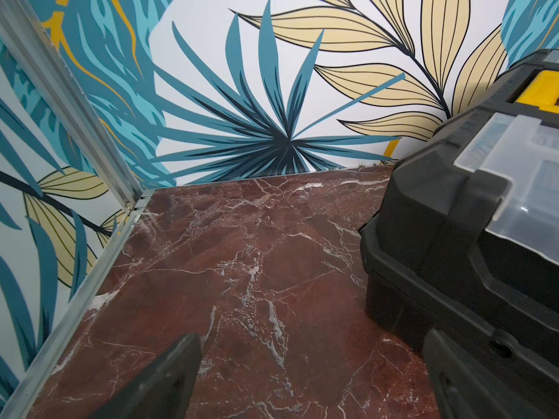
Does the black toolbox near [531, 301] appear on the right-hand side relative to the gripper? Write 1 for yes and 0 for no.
1

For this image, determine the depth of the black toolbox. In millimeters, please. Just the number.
119

